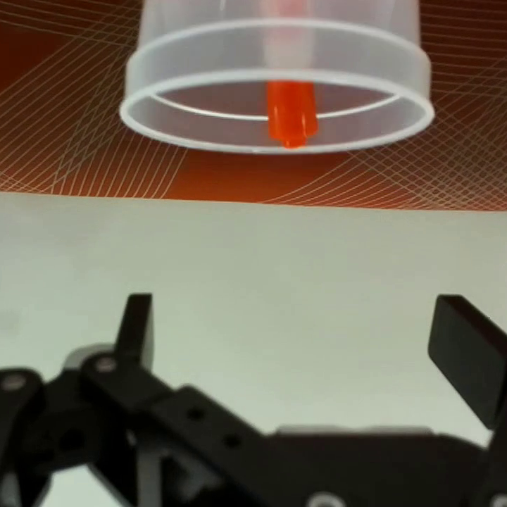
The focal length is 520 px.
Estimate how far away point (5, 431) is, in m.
0.092
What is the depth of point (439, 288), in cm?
107.6
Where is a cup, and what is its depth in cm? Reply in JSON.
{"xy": [203, 56], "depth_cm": 12.3}
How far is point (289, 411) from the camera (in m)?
1.072
